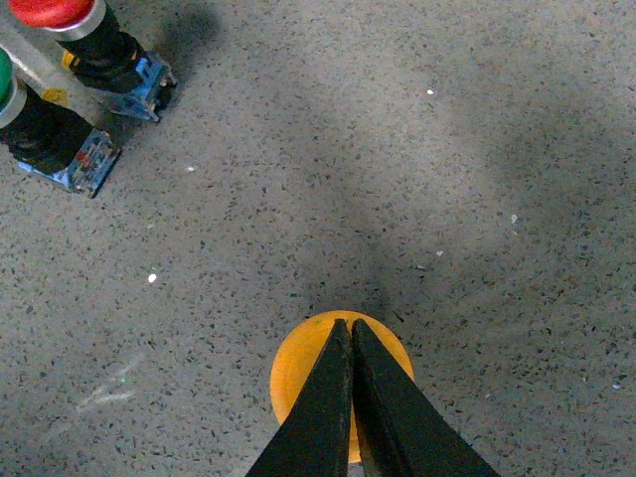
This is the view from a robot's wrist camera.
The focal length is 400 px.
red button pixel: <61, 21>
the green button at <31, 119> ↔ the spot at pixel <360, 97> distance: 152mm.
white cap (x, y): Not found.
the spot at pixel <284, 59> camera distance: 220mm.
